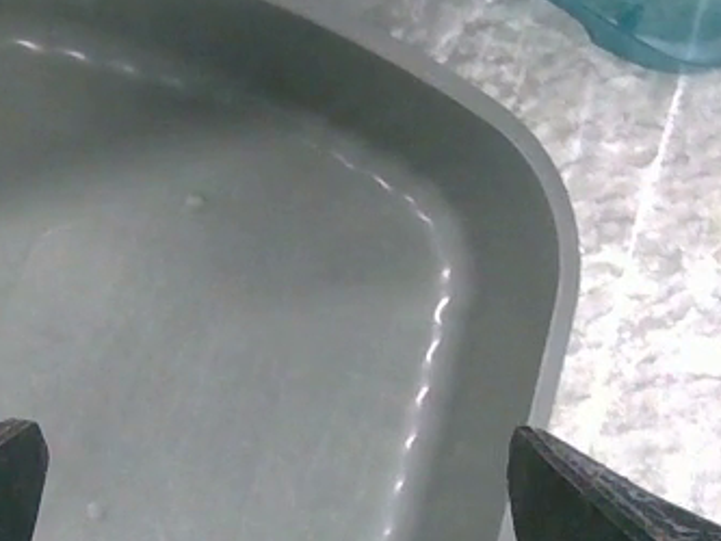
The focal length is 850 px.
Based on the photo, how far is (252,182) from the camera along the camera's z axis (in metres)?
0.323

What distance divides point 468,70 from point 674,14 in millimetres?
107

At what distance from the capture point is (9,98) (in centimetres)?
29.6

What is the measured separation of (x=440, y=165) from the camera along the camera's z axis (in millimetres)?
318

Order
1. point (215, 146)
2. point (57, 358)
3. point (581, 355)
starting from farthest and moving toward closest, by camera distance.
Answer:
1. point (581, 355)
2. point (215, 146)
3. point (57, 358)

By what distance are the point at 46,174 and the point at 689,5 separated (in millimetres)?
289

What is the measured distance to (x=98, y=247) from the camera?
11.86 inches

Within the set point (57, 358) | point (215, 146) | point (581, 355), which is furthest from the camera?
point (581, 355)

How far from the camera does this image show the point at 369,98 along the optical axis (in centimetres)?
29.9

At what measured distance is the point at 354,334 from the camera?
331 mm

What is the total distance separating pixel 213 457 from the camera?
0.309 meters

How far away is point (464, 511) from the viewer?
30.0 cm

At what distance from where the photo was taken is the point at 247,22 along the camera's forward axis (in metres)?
0.278

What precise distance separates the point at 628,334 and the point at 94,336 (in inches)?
8.85

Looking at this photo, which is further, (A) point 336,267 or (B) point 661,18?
(B) point 661,18

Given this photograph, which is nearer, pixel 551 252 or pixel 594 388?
pixel 551 252

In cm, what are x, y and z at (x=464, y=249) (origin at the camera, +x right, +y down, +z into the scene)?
(4.1, -0.8, 34.3)

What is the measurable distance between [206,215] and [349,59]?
0.079 metres

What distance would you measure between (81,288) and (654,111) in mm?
257

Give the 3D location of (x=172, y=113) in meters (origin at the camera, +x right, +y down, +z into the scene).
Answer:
(-0.070, -0.058, 0.315)

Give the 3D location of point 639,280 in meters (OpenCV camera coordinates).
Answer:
(0.121, 0.005, 0.378)

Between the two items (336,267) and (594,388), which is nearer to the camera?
(336,267)

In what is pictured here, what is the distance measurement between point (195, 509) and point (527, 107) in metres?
0.212
